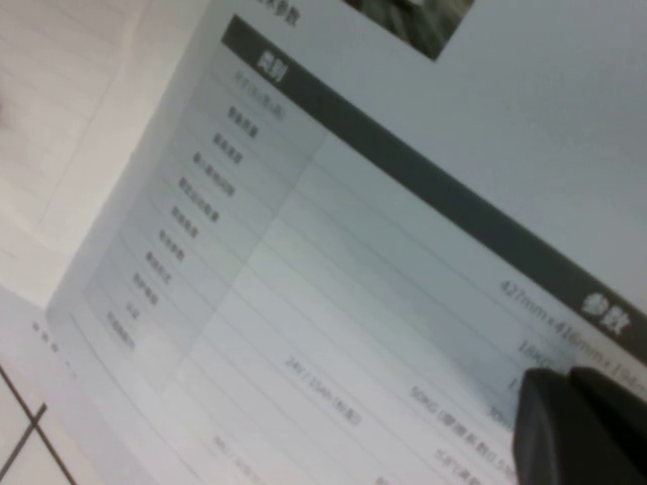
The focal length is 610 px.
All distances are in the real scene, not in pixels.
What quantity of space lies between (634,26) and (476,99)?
3.1 cm

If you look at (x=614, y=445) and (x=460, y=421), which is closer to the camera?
(x=614, y=445)

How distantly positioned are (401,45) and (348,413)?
87 mm

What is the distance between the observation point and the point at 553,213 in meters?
0.12

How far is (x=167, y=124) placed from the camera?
174 mm

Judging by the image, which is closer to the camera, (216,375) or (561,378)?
(561,378)

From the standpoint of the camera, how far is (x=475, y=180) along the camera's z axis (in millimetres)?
131

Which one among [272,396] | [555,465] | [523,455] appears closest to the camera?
[555,465]

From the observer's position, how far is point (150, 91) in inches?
6.92

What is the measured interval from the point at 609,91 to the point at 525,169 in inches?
0.81

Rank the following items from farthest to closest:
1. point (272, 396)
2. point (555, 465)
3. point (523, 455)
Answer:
point (272, 396) → point (523, 455) → point (555, 465)

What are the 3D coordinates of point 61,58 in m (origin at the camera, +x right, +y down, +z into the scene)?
(-0.079, -0.060, 0.189)

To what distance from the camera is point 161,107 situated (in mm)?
174

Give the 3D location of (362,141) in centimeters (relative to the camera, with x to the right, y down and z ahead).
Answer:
(1.0, -2.7, 14.4)

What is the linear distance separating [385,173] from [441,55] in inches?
1.10

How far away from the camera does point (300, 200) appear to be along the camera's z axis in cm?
15.3

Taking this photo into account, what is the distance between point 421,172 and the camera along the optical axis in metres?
0.14

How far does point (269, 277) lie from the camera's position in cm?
15.8

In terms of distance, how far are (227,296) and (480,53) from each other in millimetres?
87

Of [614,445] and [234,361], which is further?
[234,361]

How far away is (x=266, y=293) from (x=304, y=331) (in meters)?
0.01

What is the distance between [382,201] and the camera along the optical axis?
0.465 ft

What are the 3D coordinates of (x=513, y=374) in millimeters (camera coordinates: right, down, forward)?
(40, 25, 129)
